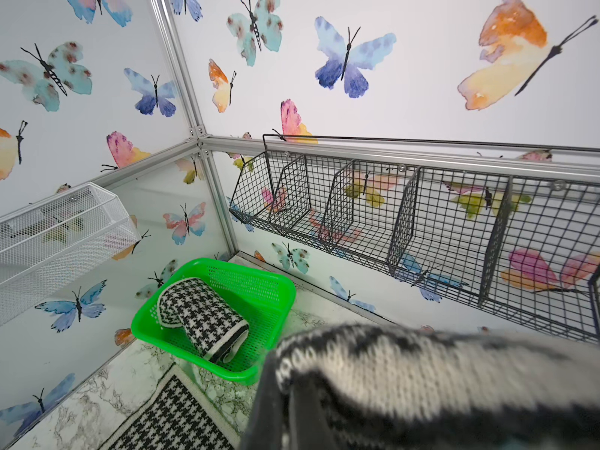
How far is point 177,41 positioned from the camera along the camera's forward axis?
2.011 feet

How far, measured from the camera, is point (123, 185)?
61.6 cm

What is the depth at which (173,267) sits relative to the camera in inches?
30.92

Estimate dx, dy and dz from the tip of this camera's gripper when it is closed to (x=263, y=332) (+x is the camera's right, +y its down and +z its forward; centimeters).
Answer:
(-8.9, 20.7, 54.5)

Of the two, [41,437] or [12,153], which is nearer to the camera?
[12,153]

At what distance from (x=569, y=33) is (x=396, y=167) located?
224 millimetres

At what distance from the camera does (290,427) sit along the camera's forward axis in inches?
2.56

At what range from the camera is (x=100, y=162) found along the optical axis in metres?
0.563

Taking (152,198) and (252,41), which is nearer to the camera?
(252,41)

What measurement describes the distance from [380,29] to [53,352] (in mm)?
928

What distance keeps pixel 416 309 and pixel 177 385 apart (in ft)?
1.865

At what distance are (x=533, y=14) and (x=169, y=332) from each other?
84.7 cm

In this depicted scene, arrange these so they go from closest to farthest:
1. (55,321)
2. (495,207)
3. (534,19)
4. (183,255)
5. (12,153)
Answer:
(534,19)
(495,207)
(12,153)
(55,321)
(183,255)

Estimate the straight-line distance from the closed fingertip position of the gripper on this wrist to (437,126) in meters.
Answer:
0.427

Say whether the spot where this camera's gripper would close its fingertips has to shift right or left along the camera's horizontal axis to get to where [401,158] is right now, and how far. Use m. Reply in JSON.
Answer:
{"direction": "right", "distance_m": 0.173}

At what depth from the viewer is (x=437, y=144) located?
41.4 centimetres

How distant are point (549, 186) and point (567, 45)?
0.151 m

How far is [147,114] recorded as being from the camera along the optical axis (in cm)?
62.1

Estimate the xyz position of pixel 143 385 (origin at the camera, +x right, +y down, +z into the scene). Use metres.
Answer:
(-0.365, 0.348, 0.556)

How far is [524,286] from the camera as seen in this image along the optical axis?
452 mm

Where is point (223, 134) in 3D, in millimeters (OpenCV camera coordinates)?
(-217, -238, 692)

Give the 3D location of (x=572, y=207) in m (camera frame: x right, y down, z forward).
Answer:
(0.354, -0.022, 0.362)

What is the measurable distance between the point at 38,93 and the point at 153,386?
629 millimetres

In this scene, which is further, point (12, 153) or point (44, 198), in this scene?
point (44, 198)

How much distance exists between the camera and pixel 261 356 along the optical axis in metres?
0.592

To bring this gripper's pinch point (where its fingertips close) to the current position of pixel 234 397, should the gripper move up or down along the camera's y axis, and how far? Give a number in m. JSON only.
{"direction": "down", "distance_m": 0.292}

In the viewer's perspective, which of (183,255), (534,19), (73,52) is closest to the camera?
(534,19)
